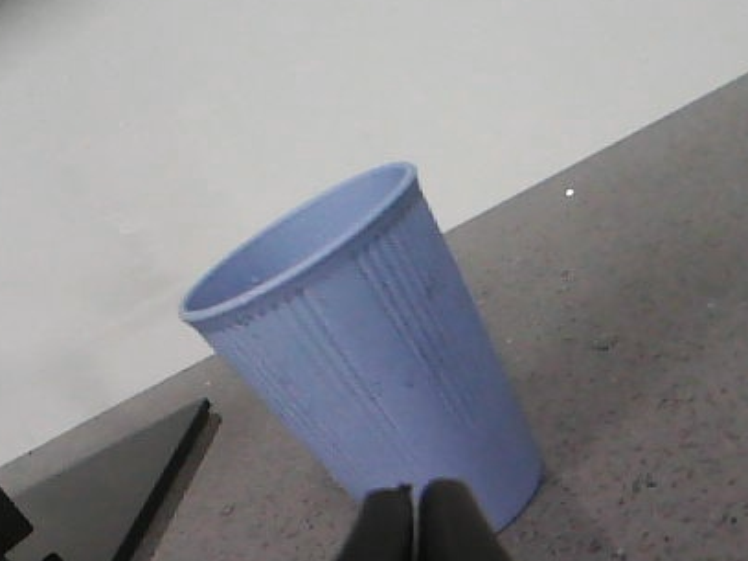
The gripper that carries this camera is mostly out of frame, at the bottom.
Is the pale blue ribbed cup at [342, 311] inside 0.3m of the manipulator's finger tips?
Yes.
